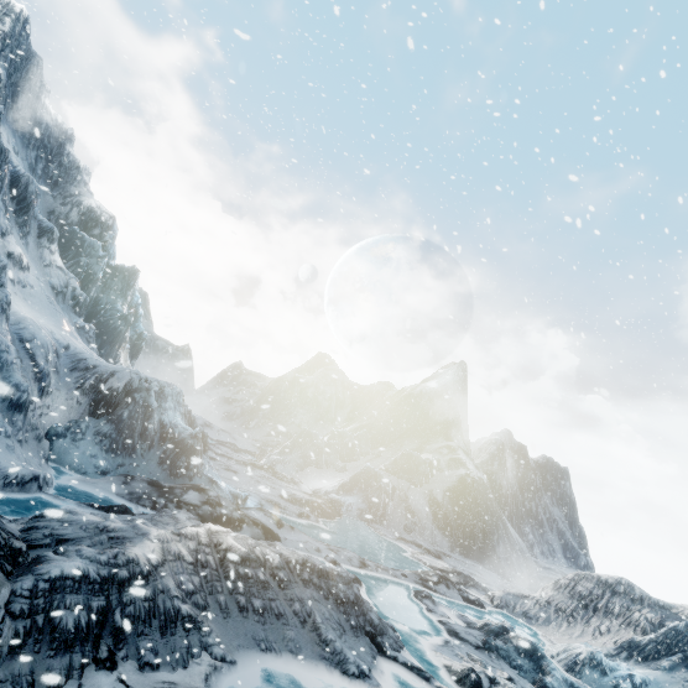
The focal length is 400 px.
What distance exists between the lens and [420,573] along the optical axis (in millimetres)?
25537

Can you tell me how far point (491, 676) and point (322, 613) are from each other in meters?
6.69

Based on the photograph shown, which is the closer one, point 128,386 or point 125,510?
point 125,510

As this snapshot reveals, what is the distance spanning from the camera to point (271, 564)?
40.5 ft

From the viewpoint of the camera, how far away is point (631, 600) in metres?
26.3

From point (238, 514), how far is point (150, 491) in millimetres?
4268

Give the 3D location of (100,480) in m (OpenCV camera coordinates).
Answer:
(-10.91, 6.13, 17.09)

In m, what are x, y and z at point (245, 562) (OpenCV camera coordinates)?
(-2.91, 6.43, 11.33)

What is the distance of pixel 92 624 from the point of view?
6.81 meters

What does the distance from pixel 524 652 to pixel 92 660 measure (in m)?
17.2

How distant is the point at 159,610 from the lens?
8.16m

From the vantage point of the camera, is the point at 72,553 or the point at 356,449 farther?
the point at 356,449

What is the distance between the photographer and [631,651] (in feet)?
70.4

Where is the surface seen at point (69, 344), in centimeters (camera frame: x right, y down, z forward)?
(-1646, 6, 2304)

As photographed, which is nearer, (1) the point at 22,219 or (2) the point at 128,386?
(2) the point at 128,386

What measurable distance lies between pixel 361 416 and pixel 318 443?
61.1 ft

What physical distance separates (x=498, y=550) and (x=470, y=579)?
20.3m

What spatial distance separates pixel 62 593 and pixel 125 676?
71.7 inches

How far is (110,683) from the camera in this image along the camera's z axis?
6175 millimetres

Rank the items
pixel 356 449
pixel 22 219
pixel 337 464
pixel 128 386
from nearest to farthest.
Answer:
pixel 128 386 < pixel 22 219 < pixel 337 464 < pixel 356 449

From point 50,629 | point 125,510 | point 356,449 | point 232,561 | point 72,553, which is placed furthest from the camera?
point 356,449

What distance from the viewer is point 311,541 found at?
71.9 feet

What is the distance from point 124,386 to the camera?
69.9 ft
